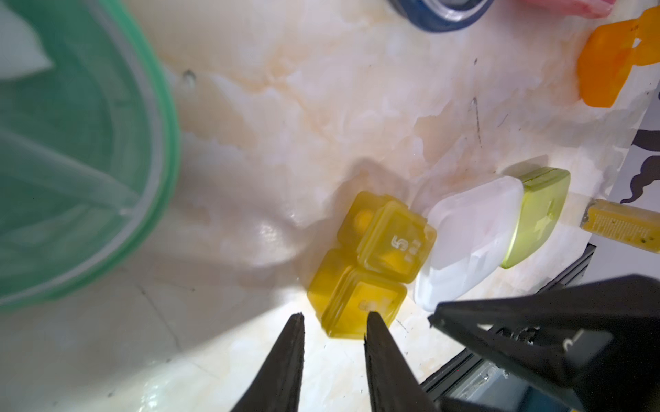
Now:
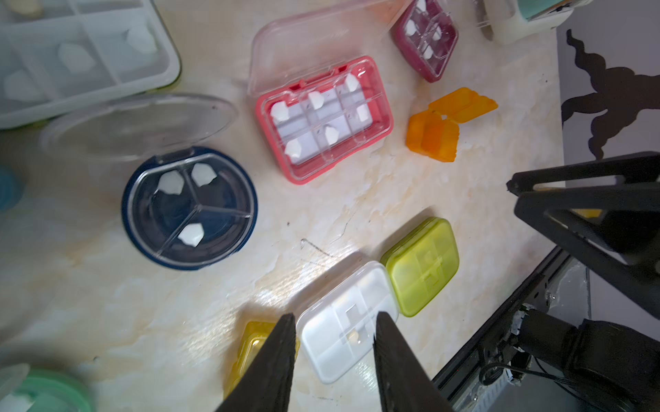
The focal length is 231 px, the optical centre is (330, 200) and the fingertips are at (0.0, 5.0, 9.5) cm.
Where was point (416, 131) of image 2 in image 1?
[599, 48]
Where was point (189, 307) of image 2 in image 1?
[345, 91]
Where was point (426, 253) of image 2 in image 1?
[548, 200]
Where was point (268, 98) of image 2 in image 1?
out of view
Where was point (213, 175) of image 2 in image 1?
out of view
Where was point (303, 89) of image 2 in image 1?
out of view
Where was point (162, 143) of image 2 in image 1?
out of view
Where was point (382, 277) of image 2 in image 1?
[521, 202]
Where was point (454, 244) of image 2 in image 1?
[561, 208]
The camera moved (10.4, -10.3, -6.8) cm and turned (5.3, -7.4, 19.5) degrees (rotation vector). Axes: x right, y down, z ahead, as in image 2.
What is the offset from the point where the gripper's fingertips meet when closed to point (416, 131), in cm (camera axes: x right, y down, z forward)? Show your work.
In image 1: (599, 48)
Lens distortion: small
Corrected for the turn = (599, 48) rotated by (-5.3, 7.4, -19.5) degrees = (581, -34)
Disparity in x = 581 − 416 = 165 px
Pixels from centre = 581 − 330 = 251 px
Depth = (focal length × move right − pixels from centre × move ahead) / disparity = (231 × 10.4 − 251 × (-6.8)) / 165 = (2402.4 − (-1706.8)) / 165 = 4109.2 / 165 = 24.9 cm
Right of the camera ≈ 9.3 cm
Down from the camera ≈ -7.0 cm
From the fingertips = (right, down, depth) − fingertips = (9.3, -7.0, 24.9) − (0.0, 5.0, 9.5) = (9.3, -12.0, 15.4) cm
Between the fingers? no
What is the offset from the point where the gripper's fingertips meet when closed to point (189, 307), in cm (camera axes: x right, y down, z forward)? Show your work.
In image 1: (345, 91)
Lens distortion: small
Corrected for the turn = (345, 91) rotated by (-5.3, 7.4, -19.5) degrees = (341, 111)
Disparity in y = 111 − 307 = -196 px
Pixels from centre = 111 − 200 = -89 px
Depth = (focal length × move down − pixels from centre × move ahead) / disparity = (231 × (-10.3) − (-89) × (-6.8)) / (-196) = (-2379.3 − 605.2) / (-196) = -2984.5 / (-196) = 15.2 cm
Right of the camera ≈ -9.3 cm
Down from the camera ≈ 6.6 cm
From the fingertips = (right, down, depth) − fingertips = (-9.3, 6.6, 15.2) − (0.0, 5.0, 9.5) = (-9.3, 1.6, 5.7) cm
Between the fingers? no
